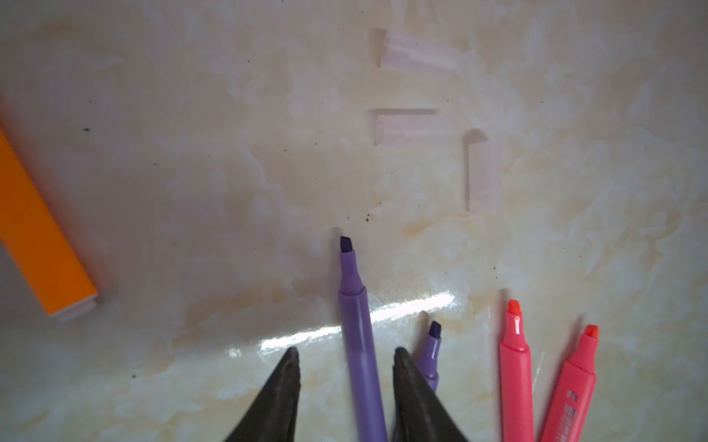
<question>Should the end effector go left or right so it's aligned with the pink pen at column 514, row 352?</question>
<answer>For the pink pen at column 514, row 352, it's right.</answer>
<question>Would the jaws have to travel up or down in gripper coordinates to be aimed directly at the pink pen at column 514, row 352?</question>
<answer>Move the gripper down.</answer>
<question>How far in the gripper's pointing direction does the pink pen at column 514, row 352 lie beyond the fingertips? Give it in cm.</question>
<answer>About 3.2 centimetres, forward only.</answer>
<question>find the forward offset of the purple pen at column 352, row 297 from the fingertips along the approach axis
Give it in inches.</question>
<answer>The purple pen at column 352, row 297 is 1.2 inches ahead.</answer>
